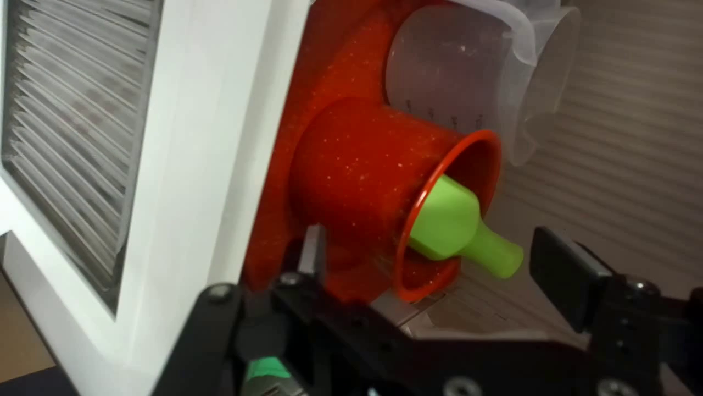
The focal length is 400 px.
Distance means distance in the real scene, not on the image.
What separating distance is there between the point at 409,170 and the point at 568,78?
234mm

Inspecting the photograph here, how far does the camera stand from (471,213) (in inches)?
8.15

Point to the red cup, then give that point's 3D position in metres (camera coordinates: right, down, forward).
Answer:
(351, 165), at (-0.001, -0.016, 0.195)

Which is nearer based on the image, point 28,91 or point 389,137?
point 389,137

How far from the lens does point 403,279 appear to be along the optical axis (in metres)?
0.20

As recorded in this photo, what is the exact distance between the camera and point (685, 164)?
0.30 meters

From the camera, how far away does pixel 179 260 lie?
0.17 metres

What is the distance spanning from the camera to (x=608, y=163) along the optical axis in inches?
12.75

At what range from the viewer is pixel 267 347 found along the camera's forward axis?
0.12m

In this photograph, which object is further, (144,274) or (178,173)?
(144,274)

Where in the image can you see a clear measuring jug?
(445, 66)

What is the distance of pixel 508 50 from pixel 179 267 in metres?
0.18

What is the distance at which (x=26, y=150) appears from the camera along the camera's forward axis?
0.964ft

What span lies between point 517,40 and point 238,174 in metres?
0.13

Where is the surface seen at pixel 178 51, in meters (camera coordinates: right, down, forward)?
(-0.069, -0.058, 0.159)

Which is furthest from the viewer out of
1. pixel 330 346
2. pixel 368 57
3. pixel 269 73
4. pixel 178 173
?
pixel 368 57

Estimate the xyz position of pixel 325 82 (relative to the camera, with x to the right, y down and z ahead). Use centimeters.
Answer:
(-1.4, -6.1, 21.0)

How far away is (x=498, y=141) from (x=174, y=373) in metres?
0.17

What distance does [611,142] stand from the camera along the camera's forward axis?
1.055 ft
